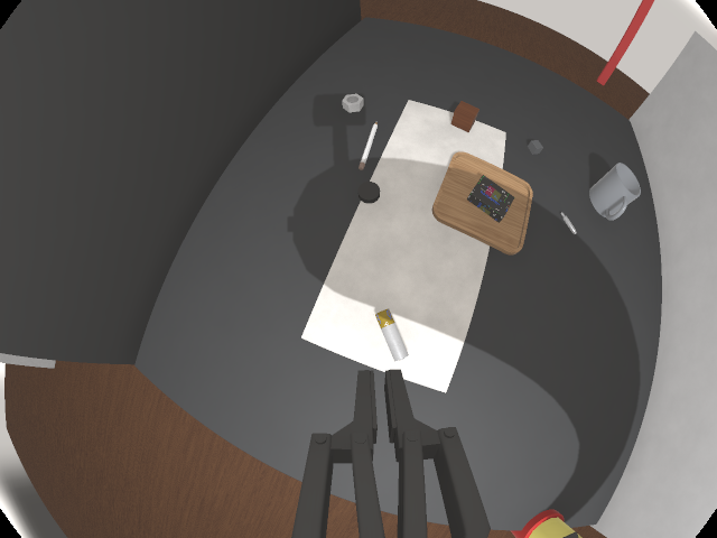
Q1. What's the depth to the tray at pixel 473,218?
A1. ~0.404 m.

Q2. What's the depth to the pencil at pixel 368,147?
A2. ~0.449 m.

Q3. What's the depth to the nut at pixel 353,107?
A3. ~0.476 m.

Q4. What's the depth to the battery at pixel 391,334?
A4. ~0.345 m.

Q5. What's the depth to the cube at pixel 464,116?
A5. ~0.428 m.

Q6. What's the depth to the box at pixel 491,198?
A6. ~0.388 m.

